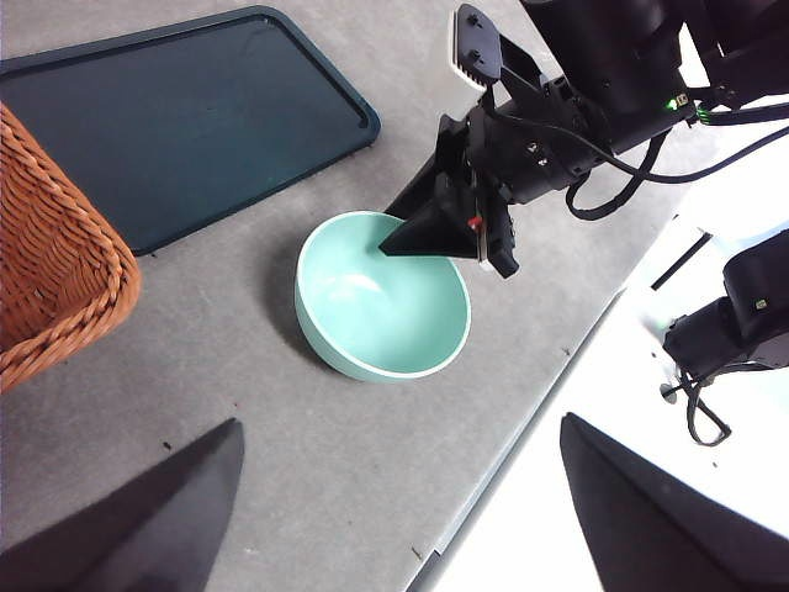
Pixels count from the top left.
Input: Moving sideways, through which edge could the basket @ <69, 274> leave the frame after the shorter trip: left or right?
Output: left
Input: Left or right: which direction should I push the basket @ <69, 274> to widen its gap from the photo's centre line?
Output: left
